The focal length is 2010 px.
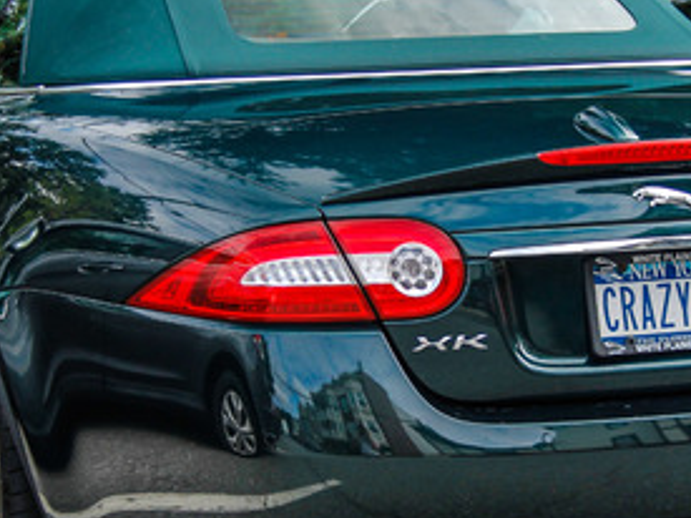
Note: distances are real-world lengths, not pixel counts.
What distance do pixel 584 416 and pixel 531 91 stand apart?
0.72 meters

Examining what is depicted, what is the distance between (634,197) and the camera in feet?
11.2

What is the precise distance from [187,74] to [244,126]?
0.45 meters

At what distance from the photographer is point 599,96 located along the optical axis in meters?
3.72

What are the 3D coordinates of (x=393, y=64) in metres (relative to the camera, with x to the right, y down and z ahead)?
(0.10, -0.40, 4.16)

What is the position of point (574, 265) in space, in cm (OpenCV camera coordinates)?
(38, 1, 336)

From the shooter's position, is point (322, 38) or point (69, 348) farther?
point (322, 38)

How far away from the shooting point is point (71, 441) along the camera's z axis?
3584mm

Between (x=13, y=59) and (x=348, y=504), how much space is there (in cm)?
156

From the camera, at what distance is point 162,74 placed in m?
4.09

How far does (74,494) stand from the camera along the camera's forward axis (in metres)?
3.60

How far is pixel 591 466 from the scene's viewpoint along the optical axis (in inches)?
131

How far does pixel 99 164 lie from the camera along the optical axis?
3711 mm

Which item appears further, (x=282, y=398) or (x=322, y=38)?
(x=322, y=38)

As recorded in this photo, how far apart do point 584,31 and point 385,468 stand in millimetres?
1558

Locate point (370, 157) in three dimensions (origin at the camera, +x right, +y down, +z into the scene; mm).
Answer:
(43, -174, 3431)

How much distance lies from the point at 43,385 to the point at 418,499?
77cm

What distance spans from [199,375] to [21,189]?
69 centimetres

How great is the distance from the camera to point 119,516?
3.55 metres

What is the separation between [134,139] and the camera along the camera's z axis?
12.3 ft

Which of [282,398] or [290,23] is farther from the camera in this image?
[290,23]
